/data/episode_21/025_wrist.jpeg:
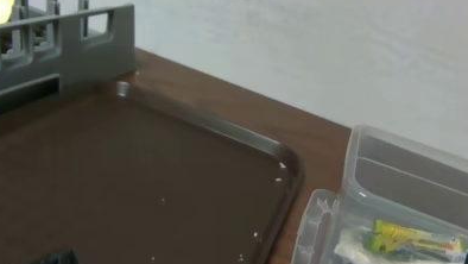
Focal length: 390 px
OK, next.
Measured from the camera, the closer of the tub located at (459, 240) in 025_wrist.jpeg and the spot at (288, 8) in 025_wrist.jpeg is the tub located at (459, 240) in 025_wrist.jpeg.
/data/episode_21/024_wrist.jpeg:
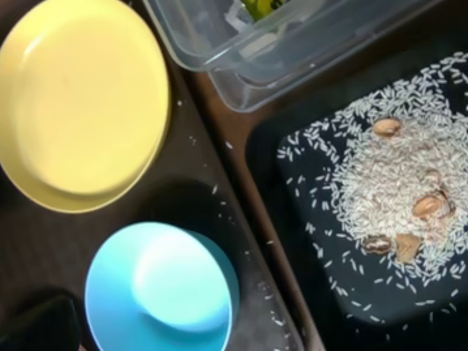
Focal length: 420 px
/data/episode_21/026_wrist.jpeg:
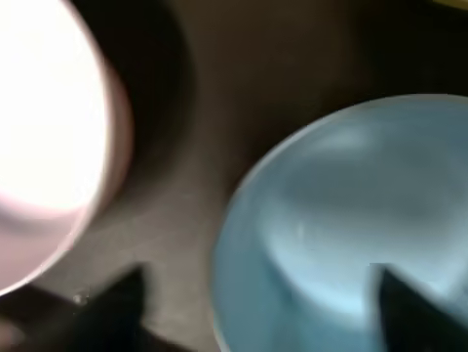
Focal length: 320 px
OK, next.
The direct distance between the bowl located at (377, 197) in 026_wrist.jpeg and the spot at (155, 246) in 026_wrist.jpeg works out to 4.1 inches.
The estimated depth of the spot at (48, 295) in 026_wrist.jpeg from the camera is 6.2 inches.
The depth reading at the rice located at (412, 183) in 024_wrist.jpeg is 11.0 inches.
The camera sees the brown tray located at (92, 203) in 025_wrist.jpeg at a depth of 13.5 inches.
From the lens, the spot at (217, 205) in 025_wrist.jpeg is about 14.7 inches away.
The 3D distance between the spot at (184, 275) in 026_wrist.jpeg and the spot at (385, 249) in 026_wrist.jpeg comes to 3.7 inches.
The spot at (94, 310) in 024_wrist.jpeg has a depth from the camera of 13.4 inches.
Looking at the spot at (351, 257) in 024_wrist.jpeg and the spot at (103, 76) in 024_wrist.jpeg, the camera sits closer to the spot at (351, 257) in 024_wrist.jpeg.
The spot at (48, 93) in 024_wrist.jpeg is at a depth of 15.8 inches.
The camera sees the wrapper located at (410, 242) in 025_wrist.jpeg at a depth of 12.6 inches.
